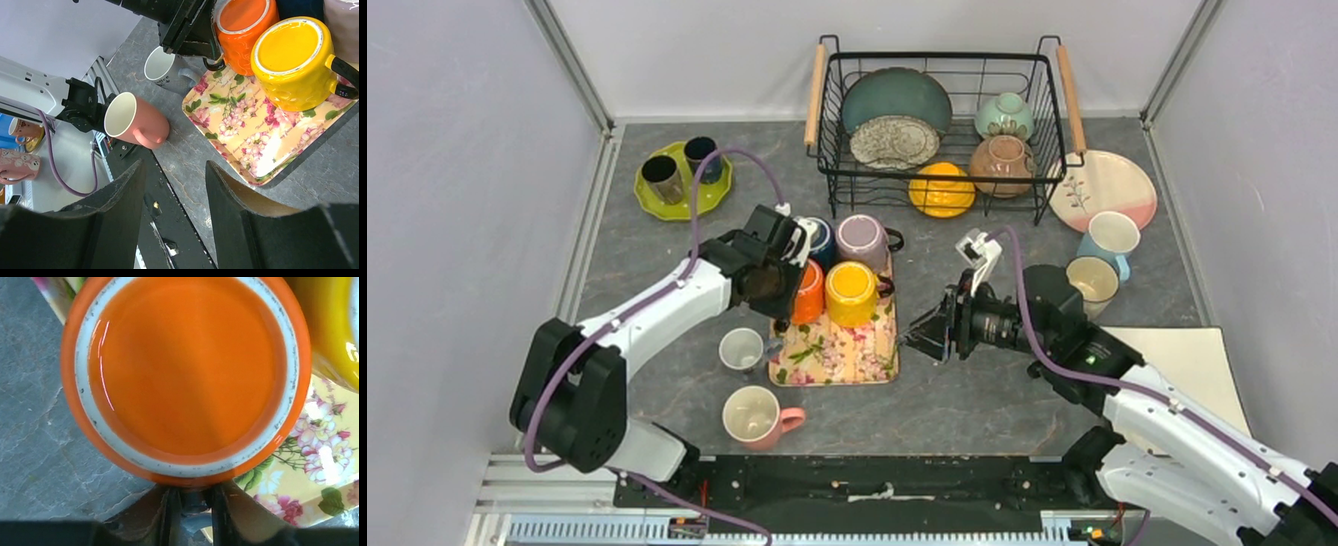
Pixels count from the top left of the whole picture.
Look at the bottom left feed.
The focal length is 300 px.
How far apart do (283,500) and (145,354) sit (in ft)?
0.58

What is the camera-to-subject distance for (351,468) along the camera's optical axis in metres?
0.21

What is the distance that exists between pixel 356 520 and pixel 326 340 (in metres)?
0.20

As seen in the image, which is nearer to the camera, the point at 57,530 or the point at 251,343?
the point at 57,530

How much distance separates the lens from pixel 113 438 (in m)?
0.10

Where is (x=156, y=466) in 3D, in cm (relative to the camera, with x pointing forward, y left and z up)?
(10.2, 0.8, -1.9)

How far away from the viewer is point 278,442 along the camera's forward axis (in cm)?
10.1

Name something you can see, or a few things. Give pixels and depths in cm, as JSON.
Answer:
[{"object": "orange mug", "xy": [184, 361], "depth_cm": 9.8}]

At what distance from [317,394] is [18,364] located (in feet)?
0.62

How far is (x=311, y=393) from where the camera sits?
0.617 feet

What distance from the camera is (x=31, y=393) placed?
0.643 feet

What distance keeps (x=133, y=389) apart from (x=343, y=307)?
7.1 centimetres

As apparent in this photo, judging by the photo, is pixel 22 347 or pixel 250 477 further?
pixel 250 477

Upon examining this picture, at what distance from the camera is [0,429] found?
205 mm

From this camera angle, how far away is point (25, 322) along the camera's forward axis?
18.1 cm

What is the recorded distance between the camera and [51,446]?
0.686ft

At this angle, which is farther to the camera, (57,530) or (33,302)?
(33,302)

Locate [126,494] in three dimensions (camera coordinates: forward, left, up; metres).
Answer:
(0.224, 0.040, -0.063)
